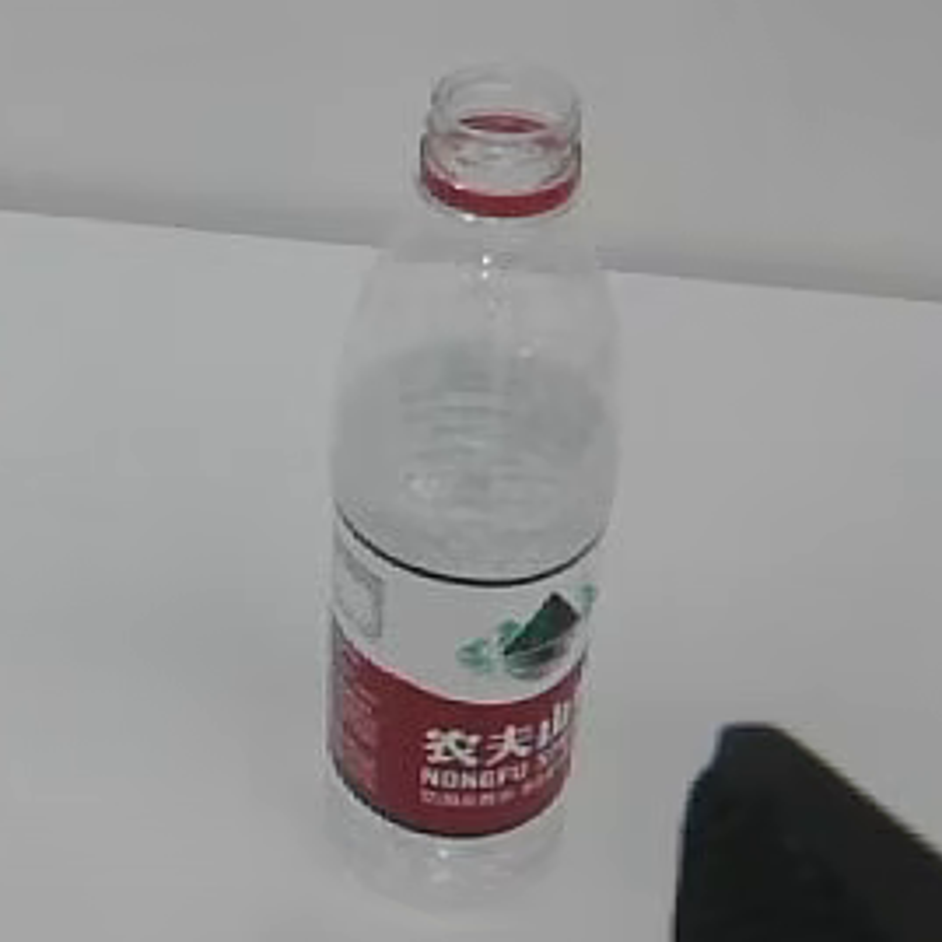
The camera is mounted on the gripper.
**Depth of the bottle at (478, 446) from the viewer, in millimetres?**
354 millimetres

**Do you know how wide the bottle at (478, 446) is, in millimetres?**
59 millimetres

